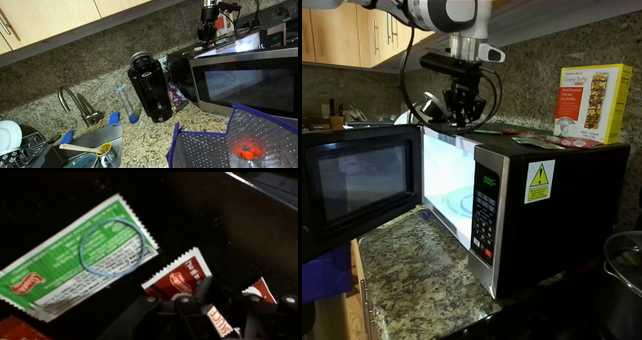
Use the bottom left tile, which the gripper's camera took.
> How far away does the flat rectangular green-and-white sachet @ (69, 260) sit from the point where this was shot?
approximately 13.2 centimeters
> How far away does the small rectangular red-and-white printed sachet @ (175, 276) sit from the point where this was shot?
approximately 15.3 centimeters
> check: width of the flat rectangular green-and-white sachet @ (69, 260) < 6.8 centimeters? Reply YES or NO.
YES
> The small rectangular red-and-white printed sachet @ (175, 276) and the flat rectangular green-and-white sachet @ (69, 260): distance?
approximately 6.6 centimeters
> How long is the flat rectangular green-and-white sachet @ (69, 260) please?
approximately 9.5 centimeters
